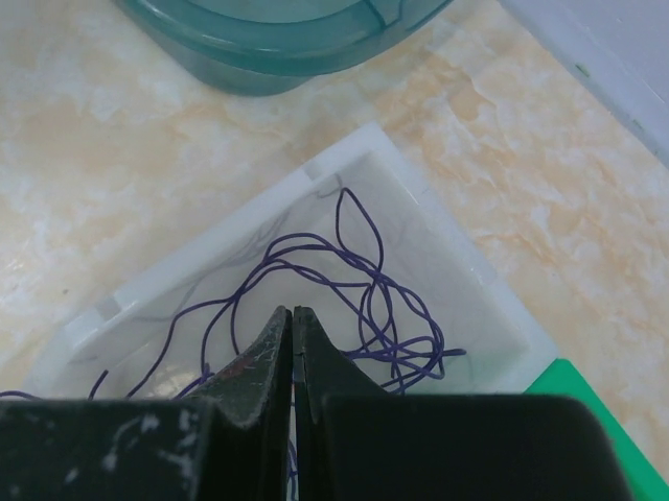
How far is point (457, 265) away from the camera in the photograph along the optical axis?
18.3cm

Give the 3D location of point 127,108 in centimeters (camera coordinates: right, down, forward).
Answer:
(-11.5, -7.9, 24.3)

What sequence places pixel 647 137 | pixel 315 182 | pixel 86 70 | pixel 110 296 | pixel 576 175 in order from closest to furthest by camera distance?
pixel 110 296 → pixel 315 182 → pixel 86 70 → pixel 576 175 → pixel 647 137

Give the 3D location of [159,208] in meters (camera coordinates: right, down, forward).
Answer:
(-0.093, -0.022, 0.234)

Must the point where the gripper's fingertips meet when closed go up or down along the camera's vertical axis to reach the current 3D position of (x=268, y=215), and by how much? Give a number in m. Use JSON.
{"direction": "up", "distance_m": 0.034}

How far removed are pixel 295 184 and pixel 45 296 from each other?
141 millimetres

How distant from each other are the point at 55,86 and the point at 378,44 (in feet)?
0.575

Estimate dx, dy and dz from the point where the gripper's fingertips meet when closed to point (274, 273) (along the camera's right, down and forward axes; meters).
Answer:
(-0.019, -0.009, 0.090)

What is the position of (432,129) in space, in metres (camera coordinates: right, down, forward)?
(0.060, -0.075, 0.286)

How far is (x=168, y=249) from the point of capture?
230 mm

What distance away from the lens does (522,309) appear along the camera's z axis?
7.13 inches

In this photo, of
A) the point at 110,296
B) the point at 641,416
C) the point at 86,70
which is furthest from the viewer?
the point at 641,416

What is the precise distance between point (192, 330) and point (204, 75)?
14.1 centimetres

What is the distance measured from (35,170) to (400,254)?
0.191 meters

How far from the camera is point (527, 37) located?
32.3cm

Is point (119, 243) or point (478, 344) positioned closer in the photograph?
point (478, 344)

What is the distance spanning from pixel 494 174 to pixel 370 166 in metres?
0.134

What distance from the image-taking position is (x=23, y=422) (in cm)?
3.1

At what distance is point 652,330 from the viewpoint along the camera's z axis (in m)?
0.290

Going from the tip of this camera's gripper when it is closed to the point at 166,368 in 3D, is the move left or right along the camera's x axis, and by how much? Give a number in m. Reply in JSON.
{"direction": "left", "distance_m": 0.069}

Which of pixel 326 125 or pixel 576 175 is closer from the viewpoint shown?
pixel 326 125

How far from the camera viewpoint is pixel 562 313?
278mm

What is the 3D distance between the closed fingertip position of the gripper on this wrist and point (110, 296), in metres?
0.064

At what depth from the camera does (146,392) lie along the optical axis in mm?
211

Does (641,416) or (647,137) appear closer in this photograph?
(641,416)

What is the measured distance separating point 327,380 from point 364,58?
0.541ft

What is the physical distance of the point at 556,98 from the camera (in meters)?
0.316
